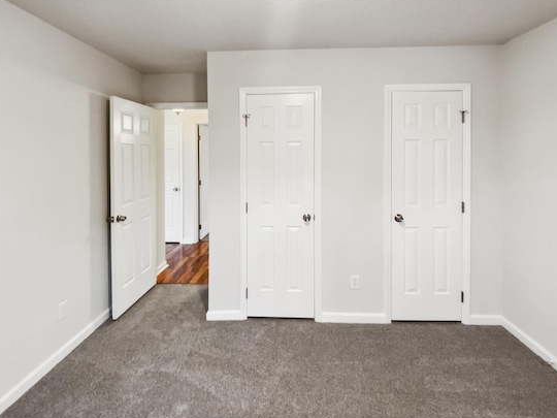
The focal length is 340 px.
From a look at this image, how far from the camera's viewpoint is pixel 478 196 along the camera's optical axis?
2884 mm

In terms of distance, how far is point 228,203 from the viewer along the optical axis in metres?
2.97

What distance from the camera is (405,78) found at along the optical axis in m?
2.85

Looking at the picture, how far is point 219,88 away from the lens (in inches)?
114

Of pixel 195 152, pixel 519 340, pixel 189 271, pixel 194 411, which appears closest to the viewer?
pixel 194 411

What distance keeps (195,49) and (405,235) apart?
2.36m

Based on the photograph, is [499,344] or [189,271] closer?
[499,344]

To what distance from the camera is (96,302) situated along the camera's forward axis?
2907mm

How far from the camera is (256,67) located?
2884 millimetres

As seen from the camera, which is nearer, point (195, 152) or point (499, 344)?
point (499, 344)

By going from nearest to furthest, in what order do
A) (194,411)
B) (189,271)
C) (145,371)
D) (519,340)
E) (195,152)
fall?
1. (194,411)
2. (145,371)
3. (519,340)
4. (189,271)
5. (195,152)

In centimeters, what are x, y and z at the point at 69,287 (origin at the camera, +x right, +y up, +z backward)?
(-155, -58, -254)

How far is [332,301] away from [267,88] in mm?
1910

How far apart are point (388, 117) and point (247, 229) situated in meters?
1.52

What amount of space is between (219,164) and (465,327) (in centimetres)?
247

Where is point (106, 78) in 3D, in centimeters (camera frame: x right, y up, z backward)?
(-150, 114, -299)

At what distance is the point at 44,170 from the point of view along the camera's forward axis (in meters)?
2.24

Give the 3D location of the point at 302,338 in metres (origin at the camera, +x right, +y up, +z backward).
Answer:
(0.19, -1.02, -2.73)

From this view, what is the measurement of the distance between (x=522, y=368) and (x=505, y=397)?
1.39 feet

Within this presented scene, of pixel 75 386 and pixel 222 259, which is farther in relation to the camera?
pixel 222 259

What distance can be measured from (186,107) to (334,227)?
2.08 metres

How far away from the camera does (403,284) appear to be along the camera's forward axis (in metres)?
2.98

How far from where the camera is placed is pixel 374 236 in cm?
296
